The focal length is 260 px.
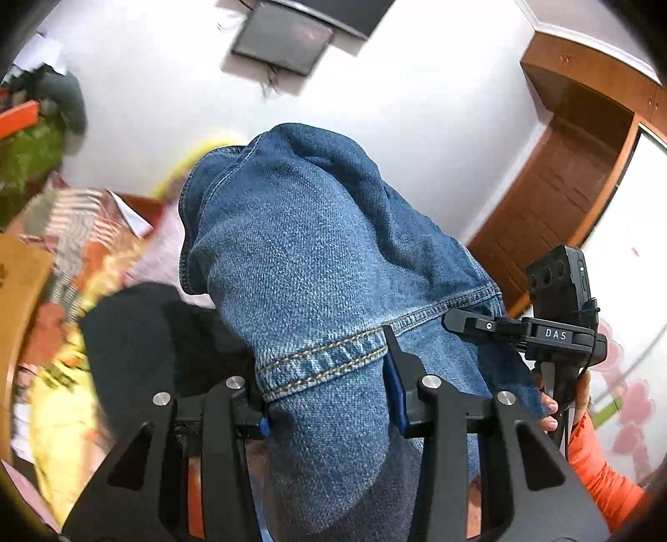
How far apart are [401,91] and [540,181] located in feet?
4.82

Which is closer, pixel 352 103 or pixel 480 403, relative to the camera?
pixel 480 403

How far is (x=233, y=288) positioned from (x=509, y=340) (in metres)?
0.18

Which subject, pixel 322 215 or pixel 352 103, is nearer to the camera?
pixel 322 215

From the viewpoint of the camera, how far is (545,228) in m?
1.51

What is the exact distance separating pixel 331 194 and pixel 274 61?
3.787 feet

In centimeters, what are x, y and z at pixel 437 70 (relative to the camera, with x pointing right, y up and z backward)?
(61.9, 118.3, -107.8)

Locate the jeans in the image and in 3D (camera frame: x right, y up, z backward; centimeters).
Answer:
(317, 267), at (-0.6, 0.1, -9.8)

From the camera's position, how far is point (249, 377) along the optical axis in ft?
0.28

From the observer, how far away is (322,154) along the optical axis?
143 mm

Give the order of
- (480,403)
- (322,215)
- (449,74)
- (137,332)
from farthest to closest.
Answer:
(449,74)
(137,332)
(322,215)
(480,403)

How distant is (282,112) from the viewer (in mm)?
1091

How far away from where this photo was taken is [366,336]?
9.0cm

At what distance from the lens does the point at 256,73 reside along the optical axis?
89.6cm

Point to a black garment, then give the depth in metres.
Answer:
(159,346), 0.282 metres

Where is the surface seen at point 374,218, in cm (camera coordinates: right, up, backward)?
(2.5, 3.1, -15.1)

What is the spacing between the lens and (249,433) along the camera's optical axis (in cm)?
6.7

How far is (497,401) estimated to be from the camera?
2.44 inches

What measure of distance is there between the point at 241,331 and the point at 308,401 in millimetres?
35
